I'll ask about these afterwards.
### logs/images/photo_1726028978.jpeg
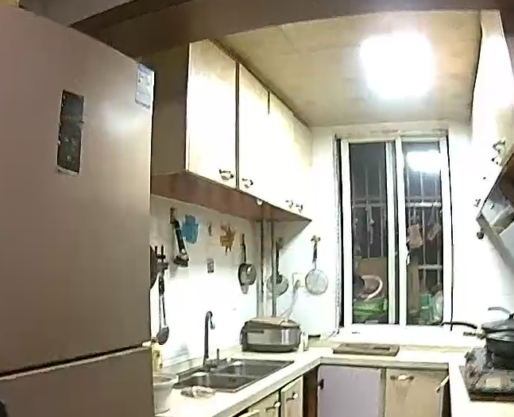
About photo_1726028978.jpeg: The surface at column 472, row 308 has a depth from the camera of 10 feet.
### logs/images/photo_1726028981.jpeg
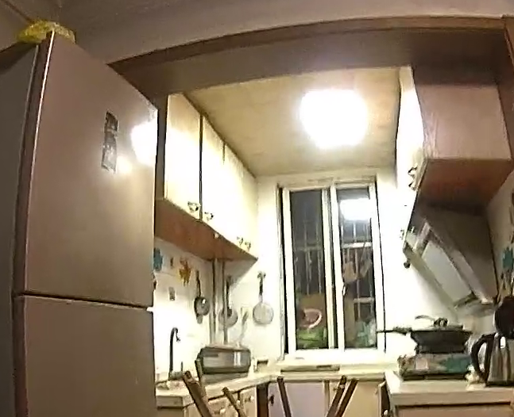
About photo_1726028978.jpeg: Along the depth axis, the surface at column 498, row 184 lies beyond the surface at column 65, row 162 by 3 feet.
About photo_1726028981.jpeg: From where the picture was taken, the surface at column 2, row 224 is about 3 feet away.
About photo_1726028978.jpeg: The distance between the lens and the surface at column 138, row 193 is 4 feet.
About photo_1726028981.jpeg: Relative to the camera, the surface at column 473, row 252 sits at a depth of 7 feet.
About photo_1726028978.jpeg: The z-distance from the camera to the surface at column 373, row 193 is 11 feet.
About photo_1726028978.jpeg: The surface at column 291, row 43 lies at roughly 7 feet from the camera.
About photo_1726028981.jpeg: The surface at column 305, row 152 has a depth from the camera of 11 feet.
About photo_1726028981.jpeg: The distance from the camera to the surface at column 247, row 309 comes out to 12 feet.
